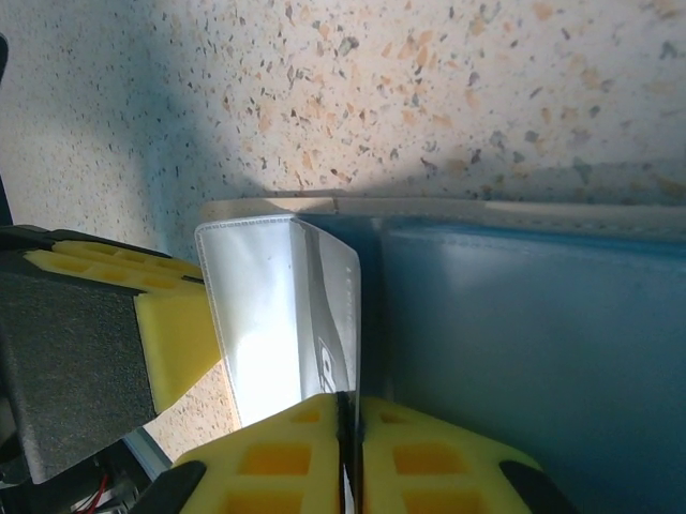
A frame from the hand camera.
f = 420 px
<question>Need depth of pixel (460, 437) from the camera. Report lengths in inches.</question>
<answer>I'd say 2.7 inches.</answer>
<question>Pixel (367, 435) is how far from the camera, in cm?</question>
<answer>It's 7.1 centimetres away.</answer>
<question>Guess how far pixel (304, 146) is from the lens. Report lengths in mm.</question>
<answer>Maybe 111 millimetres.</answer>
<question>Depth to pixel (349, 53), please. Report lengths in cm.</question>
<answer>About 9.3 centimetres from the camera.</answer>
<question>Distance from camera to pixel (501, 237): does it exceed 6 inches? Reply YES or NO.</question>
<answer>NO</answer>
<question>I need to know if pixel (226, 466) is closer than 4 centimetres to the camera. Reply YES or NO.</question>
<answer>NO</answer>
